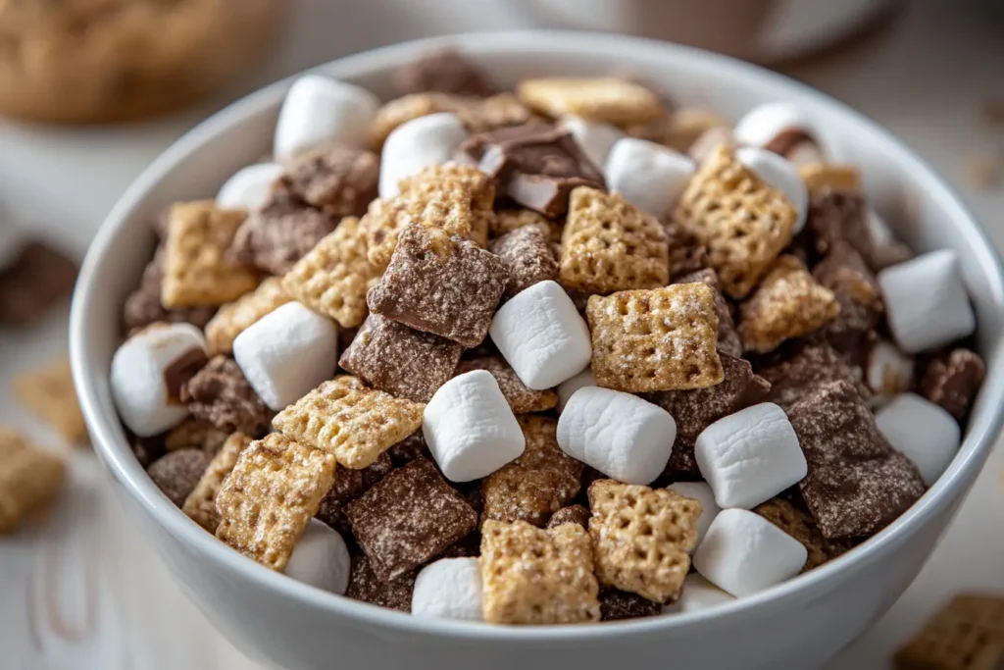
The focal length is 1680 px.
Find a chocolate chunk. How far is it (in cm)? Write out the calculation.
Location: (849, 464)
Edges: (816, 389), (879, 529)
Span in pixels = √((879 − 816)² + (529 − 389)²) = 154 px
Physical span ≈ 2.6 cm
Distance = focal length × physical span / span in pixels = 1680 × 2.6 / 154 = 28.4 cm
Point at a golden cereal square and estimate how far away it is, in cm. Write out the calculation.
Location: (350, 421)
Edges: (275, 419), (421, 423)
Span in pixels = √((421 − 275)² + (423 − 419)²) = 146 px
Physical span ≈ 2.5 cm
Distance = focal length × physical span / span in pixels = 1680 × 2.5 / 146 = 28.8 cm
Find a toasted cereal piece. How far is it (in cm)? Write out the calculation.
Location: (736, 221)
Edges: (710, 157), (758, 280)
Span in pixels = √((758 − 710)² + (280 − 157)²) = 132 px
Physical span ≈ 2.4 cm
Distance = focal length × physical span / span in pixels = 1680 × 2.4 / 132 = 30.5 cm
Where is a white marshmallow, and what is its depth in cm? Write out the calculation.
Location: (617, 434)
Edges: (561, 412), (669, 454)
Span in pixels = √((669 − 561)² + (454 − 412)²) = 116 px
Physical span ≈ 1.9 cm
Distance = focal length × physical span / span in pixels = 1680 × 1.9 / 116 = 27.5 cm
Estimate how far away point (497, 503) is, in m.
0.280
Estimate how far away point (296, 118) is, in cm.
34.5
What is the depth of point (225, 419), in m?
0.301
